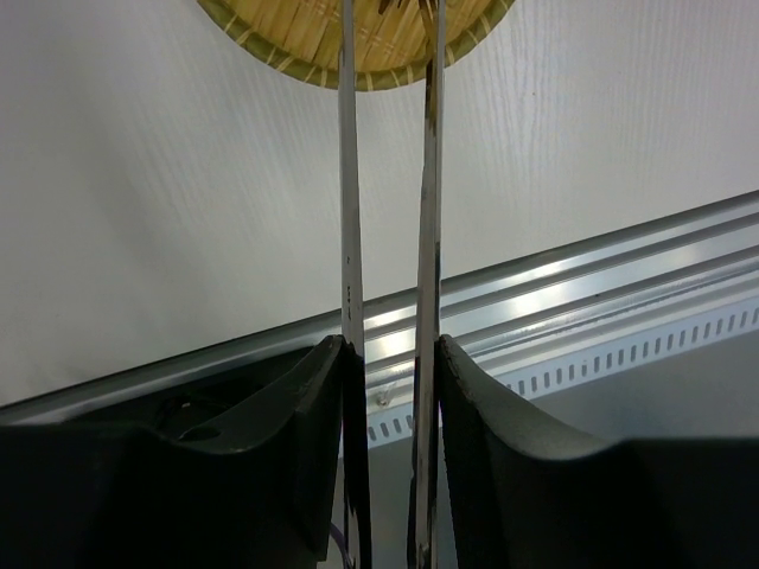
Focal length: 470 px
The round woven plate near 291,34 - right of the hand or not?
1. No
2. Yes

1

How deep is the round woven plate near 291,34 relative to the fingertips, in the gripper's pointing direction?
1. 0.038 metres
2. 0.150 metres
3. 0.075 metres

2

